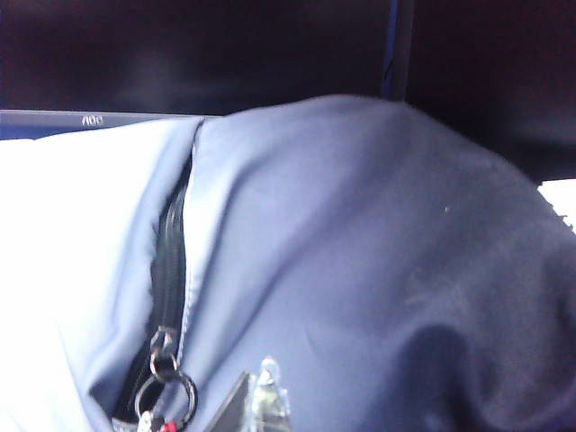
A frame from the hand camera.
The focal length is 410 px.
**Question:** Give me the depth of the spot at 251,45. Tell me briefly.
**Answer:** In this image, the depth of the spot at 251,45 is roughly 16.2in.

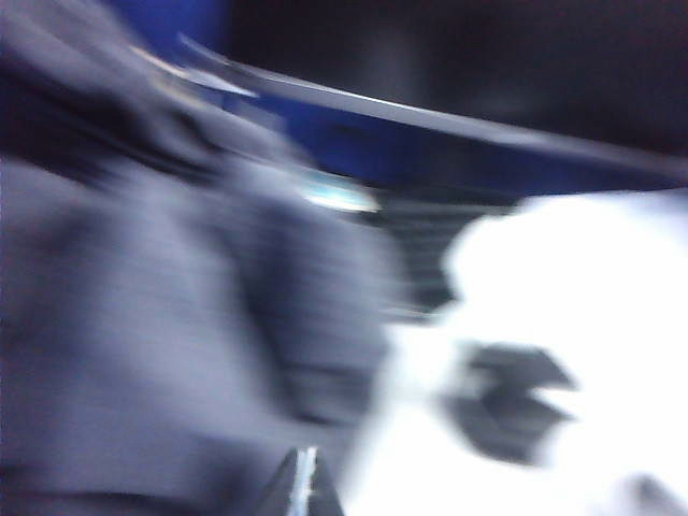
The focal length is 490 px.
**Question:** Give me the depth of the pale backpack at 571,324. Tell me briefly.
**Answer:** In this image, the depth of the pale backpack at 571,324 is roughly 13.6in.

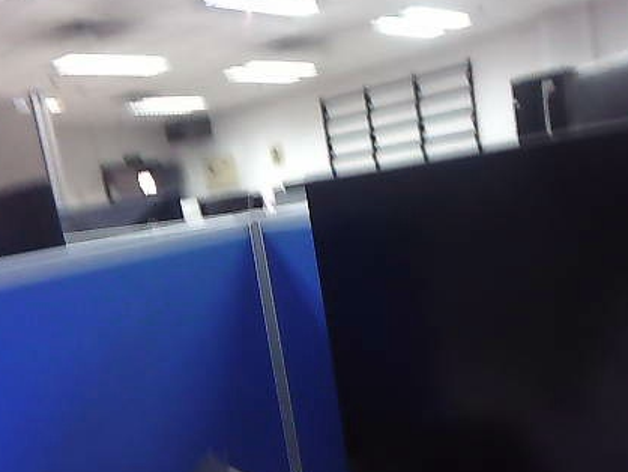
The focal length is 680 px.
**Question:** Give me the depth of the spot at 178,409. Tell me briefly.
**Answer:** In this image, the depth of the spot at 178,409 is roughly 31.5in.

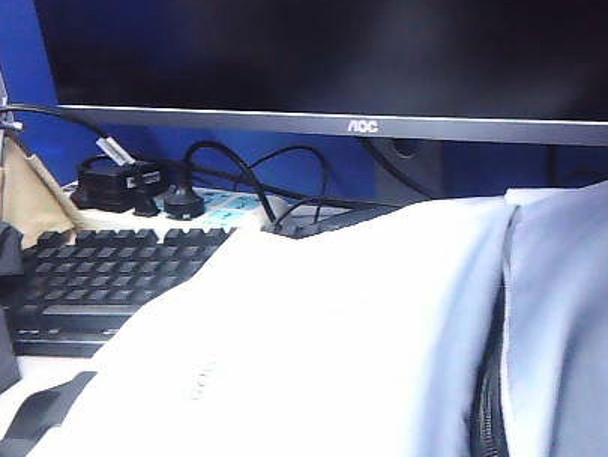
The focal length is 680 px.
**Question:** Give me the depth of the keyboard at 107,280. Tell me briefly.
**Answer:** In this image, the depth of the keyboard at 107,280 is roughly 21.0in.

